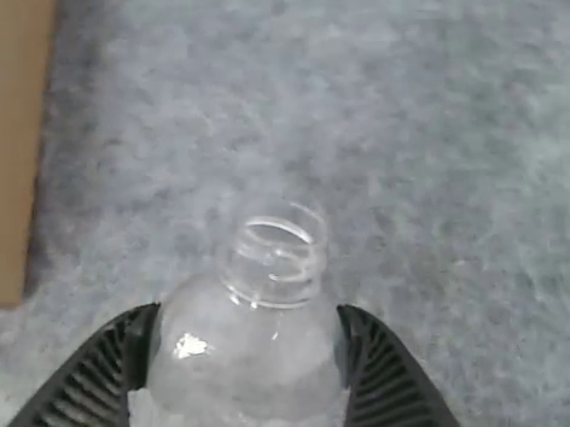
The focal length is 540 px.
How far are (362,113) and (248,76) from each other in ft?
0.156

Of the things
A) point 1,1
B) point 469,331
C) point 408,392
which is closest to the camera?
point 408,392

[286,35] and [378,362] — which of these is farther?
[286,35]

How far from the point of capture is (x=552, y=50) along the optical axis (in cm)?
22.6

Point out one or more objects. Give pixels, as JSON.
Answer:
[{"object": "clear bottle", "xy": [274, 261]}]

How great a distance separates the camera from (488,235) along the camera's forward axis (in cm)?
20.6

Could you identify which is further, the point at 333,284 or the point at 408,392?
the point at 333,284

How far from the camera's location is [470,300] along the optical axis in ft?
0.657

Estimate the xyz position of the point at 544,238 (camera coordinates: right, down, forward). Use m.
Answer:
(0.096, 0.009, 0.207)

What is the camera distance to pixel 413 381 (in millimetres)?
103

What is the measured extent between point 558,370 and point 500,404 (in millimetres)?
24

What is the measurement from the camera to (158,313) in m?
0.130

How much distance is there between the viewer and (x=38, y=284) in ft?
0.636

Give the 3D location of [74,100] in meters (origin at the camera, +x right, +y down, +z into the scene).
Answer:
(-0.082, -0.044, 0.211)

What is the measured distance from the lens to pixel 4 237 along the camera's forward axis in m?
0.176

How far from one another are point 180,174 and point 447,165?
0.102m

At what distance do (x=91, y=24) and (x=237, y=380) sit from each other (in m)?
0.160

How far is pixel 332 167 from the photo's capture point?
0.210m
